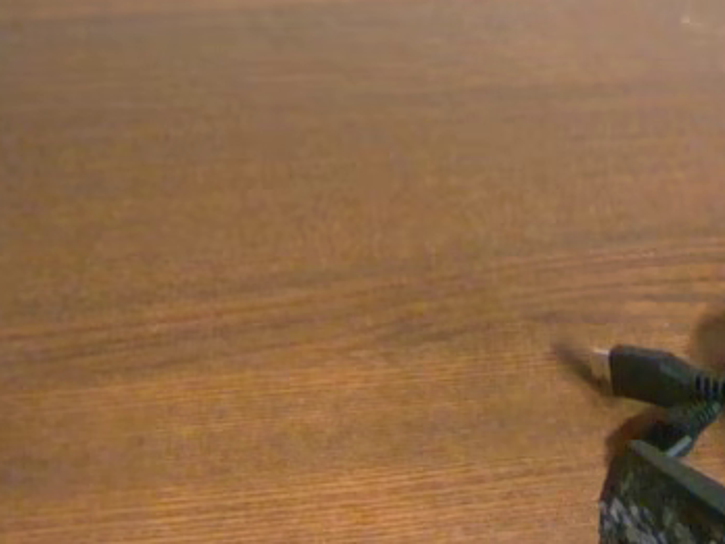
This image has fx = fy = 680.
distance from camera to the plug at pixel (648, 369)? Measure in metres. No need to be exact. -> 0.28 metres.
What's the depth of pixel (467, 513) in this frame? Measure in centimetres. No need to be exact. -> 26 centimetres.
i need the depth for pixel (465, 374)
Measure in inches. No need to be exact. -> 12 inches.
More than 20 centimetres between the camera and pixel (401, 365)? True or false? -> True.
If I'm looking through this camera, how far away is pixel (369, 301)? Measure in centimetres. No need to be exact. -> 31 centimetres.
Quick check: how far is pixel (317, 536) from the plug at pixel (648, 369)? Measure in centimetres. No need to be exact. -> 14 centimetres.
